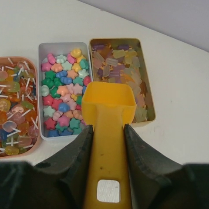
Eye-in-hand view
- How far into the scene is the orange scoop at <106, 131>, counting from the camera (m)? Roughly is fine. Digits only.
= 0.13
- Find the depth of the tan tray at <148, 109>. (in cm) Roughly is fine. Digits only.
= 40
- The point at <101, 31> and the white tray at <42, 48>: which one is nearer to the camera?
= white tray at <42, 48>
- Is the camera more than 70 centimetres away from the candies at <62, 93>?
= no
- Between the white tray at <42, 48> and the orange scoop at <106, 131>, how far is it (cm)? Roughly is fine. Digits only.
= 30
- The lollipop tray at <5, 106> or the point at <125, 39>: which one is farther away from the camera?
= point at <125, 39>
